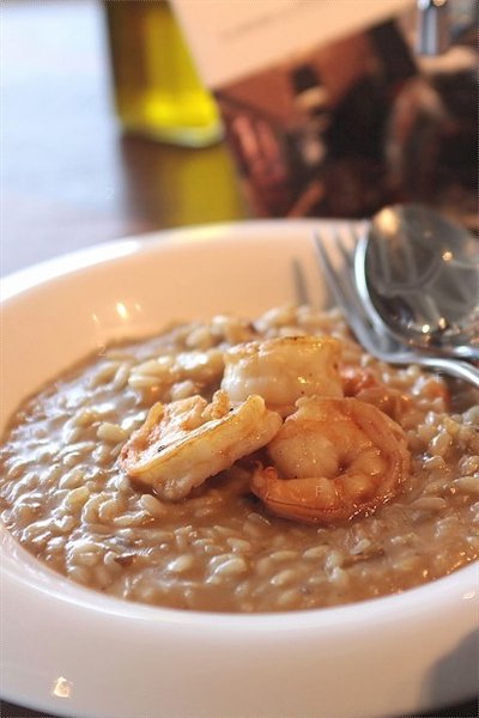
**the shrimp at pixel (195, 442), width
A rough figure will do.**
~25mm

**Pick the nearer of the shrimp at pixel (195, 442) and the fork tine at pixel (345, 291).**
the shrimp

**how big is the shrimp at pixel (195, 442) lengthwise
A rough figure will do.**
~48mm

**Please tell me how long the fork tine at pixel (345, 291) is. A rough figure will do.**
~50mm

